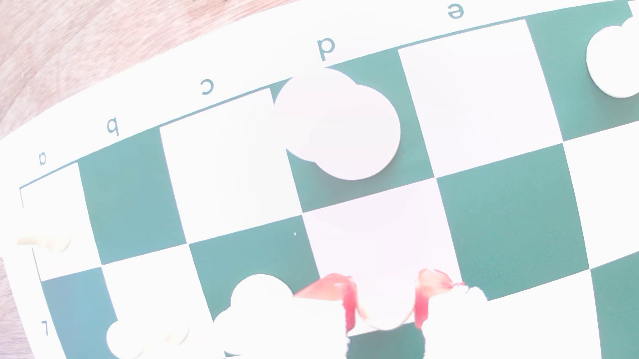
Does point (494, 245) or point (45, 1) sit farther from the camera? Point (45, 1).
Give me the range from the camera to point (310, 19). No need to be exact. 14 cm.
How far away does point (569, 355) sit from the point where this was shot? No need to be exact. 13 cm.
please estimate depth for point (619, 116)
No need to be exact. 12 cm.
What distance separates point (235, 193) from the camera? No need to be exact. 14 cm.
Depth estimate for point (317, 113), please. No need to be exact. 13 cm.
